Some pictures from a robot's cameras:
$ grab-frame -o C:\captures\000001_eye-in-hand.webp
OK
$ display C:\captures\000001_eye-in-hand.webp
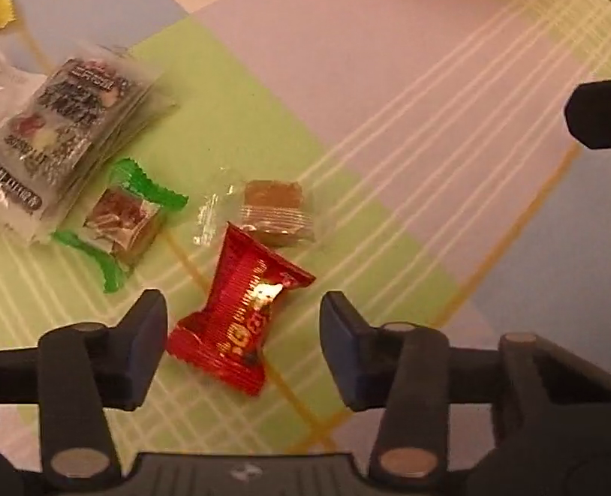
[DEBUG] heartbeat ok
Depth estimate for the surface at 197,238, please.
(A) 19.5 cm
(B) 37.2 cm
A
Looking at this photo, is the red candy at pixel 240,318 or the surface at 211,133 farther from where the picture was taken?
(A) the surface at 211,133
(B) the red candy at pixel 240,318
A
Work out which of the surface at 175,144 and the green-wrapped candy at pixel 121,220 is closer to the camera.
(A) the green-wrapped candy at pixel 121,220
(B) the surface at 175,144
A
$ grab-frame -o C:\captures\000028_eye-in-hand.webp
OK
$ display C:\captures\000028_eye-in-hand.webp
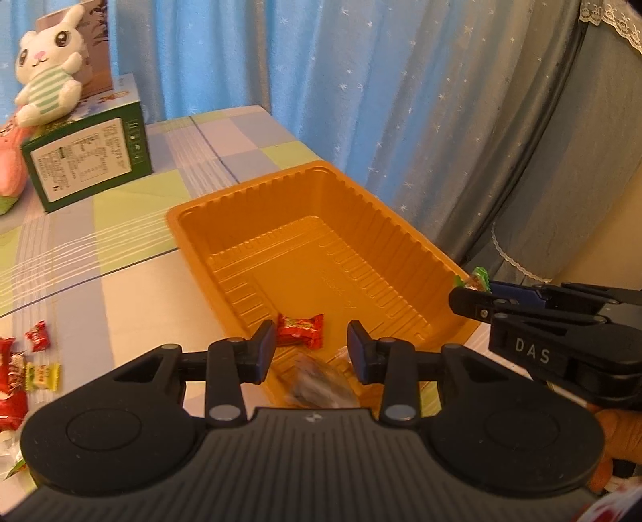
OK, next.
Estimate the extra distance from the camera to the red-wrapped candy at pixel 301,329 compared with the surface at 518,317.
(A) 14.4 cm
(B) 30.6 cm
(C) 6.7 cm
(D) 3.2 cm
A
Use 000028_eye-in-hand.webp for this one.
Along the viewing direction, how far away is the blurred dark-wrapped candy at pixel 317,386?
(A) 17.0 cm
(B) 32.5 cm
A
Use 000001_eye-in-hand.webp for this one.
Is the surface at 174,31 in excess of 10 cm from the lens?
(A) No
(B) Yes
B
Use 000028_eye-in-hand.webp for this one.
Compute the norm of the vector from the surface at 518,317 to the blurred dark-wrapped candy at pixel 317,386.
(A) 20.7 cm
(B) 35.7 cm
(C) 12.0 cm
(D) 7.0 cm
C
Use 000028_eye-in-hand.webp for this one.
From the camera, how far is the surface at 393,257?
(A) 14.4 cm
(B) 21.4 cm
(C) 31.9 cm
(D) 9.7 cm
C
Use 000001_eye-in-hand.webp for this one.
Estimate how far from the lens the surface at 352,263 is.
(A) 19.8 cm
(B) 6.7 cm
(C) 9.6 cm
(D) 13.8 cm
A
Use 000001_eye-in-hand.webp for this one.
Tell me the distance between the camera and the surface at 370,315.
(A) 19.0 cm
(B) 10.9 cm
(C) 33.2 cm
A
